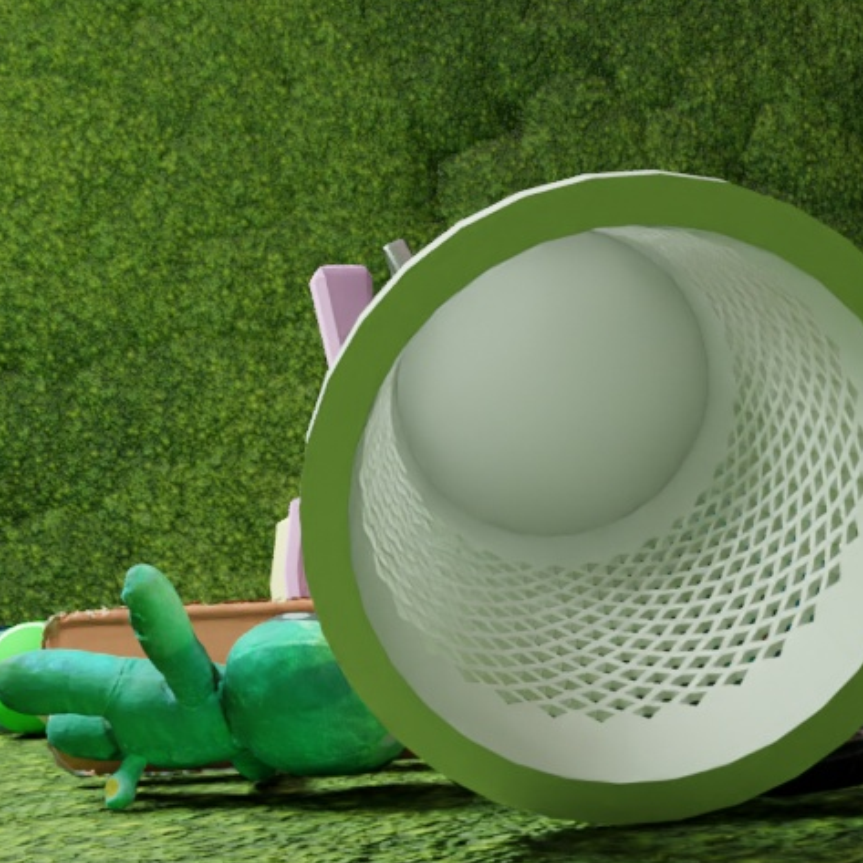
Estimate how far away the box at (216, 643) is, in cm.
70.3
